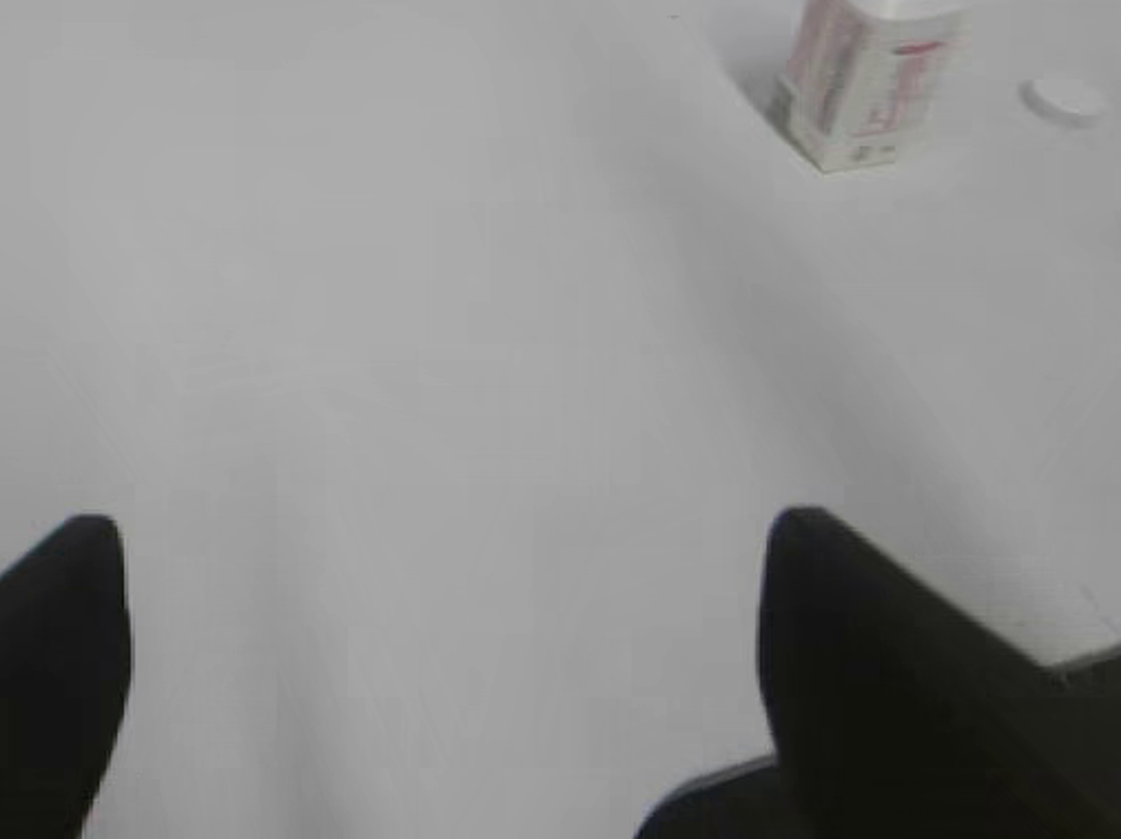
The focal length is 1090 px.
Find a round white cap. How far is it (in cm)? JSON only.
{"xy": [1071, 102], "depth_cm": 59.5}
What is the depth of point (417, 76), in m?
0.602
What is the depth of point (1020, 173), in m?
0.560
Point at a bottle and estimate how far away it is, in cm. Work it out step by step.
Location: (885, 14)
Edge pixels: (804, 13), (942, 68)
Apparent size = sqrt((942 - 804)**2 + (68 - 13)**2) = 149 px
Physical size ~ 6.9 cm
Depth = focal length * physical size / apparent size = 1090 * 6.9 / 149 = 50.5 cm
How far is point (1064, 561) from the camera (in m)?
0.407
